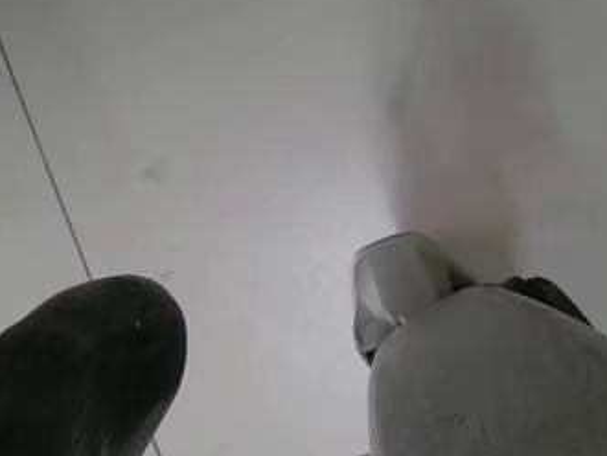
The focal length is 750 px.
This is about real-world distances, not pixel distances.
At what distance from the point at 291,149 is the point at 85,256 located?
19.4 centimetres

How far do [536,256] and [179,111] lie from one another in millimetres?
305

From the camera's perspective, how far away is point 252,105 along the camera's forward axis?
1.962 ft

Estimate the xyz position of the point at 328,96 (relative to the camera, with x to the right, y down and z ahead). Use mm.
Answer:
(20, -103, 590)

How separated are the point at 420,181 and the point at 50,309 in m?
0.52

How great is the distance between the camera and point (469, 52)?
0.57 meters

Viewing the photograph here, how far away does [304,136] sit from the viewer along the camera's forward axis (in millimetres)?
596

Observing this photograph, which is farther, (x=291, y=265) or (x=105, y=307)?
(x=291, y=265)

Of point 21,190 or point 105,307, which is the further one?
point 21,190

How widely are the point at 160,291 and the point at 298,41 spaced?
51.3cm

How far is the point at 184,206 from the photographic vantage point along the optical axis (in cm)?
61.5

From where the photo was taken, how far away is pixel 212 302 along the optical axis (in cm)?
62.2

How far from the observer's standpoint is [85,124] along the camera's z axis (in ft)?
2.03

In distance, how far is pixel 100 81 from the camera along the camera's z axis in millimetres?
613

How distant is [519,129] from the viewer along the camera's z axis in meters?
0.57

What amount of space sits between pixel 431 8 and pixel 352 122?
4.13 inches

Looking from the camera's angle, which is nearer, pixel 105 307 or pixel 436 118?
pixel 105 307

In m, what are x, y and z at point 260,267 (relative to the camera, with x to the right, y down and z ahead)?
(-0.035, 0.032, 0.613)

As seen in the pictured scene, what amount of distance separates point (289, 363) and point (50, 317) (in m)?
0.55

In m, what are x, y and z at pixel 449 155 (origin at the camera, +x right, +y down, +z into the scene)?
(0.114, -0.057, 0.583)

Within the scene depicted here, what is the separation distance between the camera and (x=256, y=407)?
2.067ft
